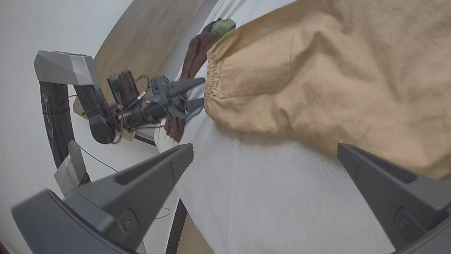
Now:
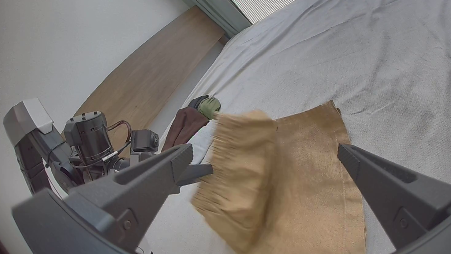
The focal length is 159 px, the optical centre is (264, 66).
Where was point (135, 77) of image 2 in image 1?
[143, 21]
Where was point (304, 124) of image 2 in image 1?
[339, 1]
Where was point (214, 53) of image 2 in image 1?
out of view
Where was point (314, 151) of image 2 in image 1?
[357, 23]
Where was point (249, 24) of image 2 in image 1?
out of view
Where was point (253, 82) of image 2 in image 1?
out of view
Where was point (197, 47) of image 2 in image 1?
out of view
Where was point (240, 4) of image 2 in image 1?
out of view
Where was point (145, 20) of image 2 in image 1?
out of view
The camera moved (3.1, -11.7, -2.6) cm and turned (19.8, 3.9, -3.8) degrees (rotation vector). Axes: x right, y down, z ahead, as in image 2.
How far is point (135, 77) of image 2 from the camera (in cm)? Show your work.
In image 1: (143, 21)
Lens distortion: too large to triangulate
Depth by eye ≈ 83.2 cm
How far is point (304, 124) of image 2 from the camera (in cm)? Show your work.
In image 1: (339, 1)
Lens distortion: too large to triangulate
Depth by eye ≈ 27.3 cm
